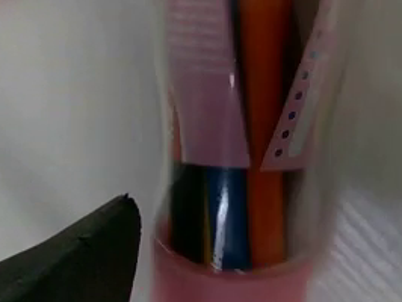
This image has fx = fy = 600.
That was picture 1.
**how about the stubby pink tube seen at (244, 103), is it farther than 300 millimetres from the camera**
No

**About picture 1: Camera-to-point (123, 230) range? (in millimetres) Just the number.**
140

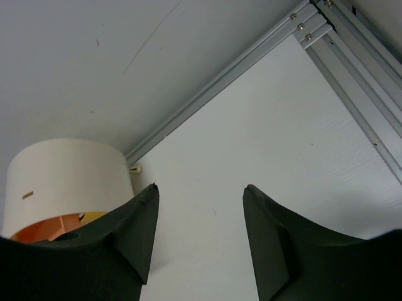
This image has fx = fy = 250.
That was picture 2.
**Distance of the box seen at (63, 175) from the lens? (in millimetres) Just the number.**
433

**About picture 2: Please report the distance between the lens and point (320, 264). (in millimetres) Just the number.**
53

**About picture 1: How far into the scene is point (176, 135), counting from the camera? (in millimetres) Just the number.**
130

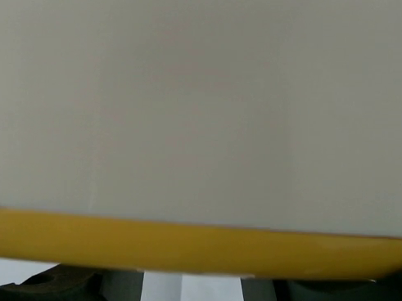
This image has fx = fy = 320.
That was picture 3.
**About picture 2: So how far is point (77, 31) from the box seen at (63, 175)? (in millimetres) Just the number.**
245

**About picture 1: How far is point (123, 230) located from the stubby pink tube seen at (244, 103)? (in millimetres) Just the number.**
42

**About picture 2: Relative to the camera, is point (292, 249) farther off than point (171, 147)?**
No

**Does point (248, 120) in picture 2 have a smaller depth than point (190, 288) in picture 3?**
Yes

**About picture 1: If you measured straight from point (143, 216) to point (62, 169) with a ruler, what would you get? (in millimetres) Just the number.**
31

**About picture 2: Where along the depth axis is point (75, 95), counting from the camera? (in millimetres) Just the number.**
502

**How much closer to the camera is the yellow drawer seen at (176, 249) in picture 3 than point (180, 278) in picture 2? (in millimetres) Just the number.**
421

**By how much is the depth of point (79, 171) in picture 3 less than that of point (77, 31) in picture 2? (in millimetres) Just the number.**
334

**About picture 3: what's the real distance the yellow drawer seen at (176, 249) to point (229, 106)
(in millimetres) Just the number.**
29

